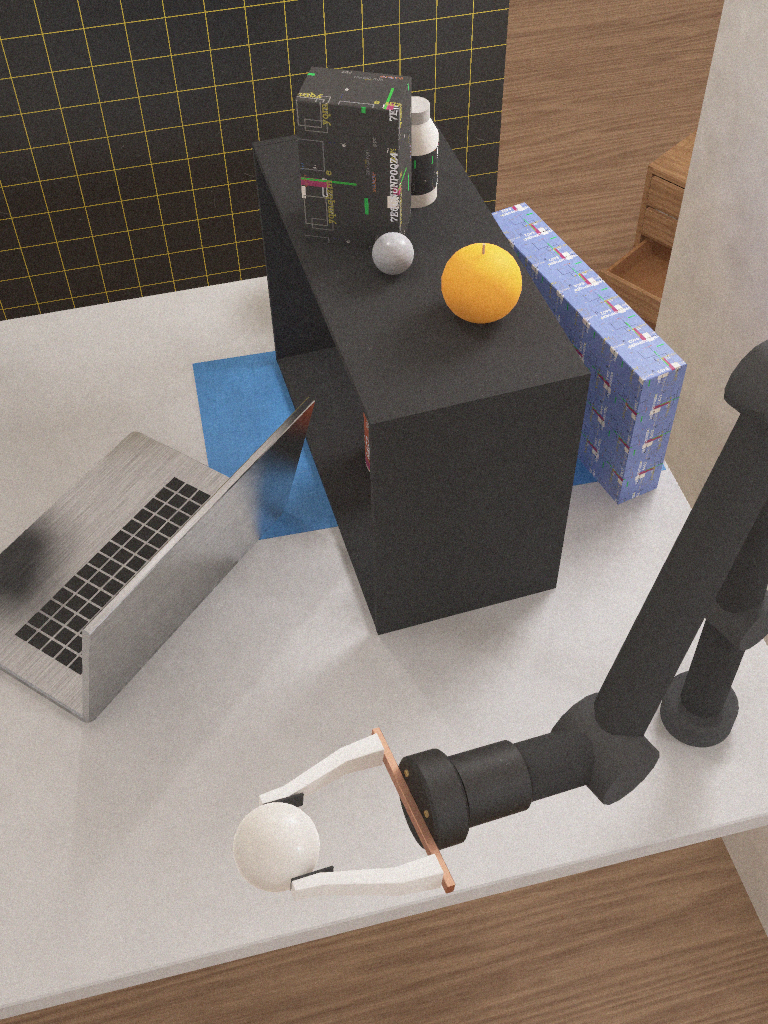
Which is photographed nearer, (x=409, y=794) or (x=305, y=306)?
(x=409, y=794)

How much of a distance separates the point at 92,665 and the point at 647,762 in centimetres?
50.7

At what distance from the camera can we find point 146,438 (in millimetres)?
1427

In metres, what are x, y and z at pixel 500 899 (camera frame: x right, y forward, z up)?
(0.199, 2.019, -0.663)

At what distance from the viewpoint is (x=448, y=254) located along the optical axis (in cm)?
115.7

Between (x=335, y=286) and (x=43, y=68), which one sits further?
(x=43, y=68)

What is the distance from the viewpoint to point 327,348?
60.25 inches

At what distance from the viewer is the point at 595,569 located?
4.283 ft

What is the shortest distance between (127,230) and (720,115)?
2.855ft

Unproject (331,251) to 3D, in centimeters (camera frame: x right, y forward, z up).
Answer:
(-5.2, 116.2, 25.7)

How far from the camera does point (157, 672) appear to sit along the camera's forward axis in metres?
1.227

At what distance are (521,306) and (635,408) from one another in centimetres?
21.5

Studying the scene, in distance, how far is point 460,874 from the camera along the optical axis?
3.549 feet

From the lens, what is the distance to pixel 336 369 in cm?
150.5

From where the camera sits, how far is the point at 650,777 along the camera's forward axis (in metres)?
1.142

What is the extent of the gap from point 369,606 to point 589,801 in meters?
0.308

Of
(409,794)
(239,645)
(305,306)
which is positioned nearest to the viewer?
(409,794)
